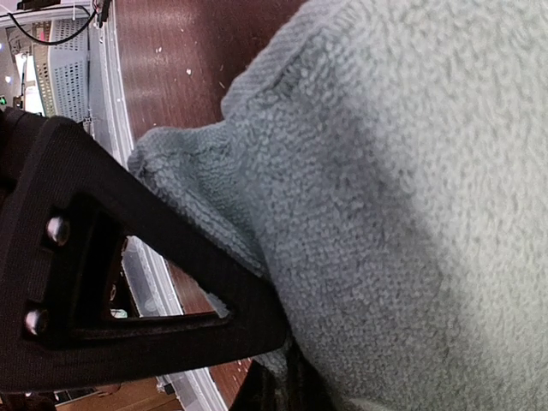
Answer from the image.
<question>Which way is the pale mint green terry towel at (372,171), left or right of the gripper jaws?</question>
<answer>Right.</answer>
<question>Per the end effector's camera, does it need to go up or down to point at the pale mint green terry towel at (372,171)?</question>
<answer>Up.</answer>
